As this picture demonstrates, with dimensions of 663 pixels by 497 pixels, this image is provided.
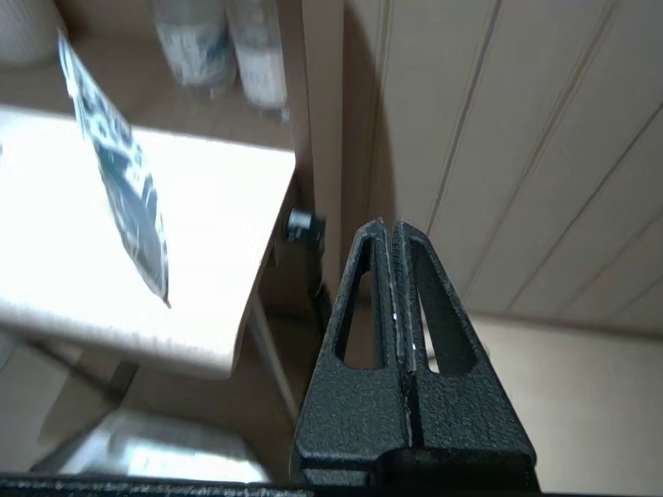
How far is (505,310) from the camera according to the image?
112.8 cm

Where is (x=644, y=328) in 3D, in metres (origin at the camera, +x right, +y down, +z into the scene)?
(0.788, 0.201, 1.075)

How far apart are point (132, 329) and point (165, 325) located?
0.026 meters

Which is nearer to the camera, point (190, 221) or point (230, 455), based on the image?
point (190, 221)

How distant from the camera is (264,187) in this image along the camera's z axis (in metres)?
0.409

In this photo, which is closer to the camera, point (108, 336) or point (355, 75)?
point (108, 336)

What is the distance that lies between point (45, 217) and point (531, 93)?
0.550 m

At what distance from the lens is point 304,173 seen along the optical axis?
17.13 inches

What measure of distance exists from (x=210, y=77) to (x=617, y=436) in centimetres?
114.4

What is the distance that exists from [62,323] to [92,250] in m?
0.062

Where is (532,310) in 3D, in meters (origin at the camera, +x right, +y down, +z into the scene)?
(0.511, 0.159, 1.108)

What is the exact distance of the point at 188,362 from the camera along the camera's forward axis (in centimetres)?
35.4

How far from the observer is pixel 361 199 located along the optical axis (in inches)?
31.65

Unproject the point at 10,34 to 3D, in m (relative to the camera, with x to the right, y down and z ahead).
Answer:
(-0.349, -0.232, 0.494)

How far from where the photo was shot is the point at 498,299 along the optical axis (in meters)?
1.085

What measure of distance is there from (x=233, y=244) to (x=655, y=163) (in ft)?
1.992

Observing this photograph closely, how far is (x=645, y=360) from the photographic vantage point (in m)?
1.092

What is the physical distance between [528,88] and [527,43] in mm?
65

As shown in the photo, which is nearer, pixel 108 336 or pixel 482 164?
pixel 108 336

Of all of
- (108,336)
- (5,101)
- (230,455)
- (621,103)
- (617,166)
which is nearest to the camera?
(108,336)

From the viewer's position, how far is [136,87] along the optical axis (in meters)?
0.477

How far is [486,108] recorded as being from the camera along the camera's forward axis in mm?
580

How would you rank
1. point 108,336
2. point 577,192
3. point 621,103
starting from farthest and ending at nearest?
point 577,192, point 621,103, point 108,336
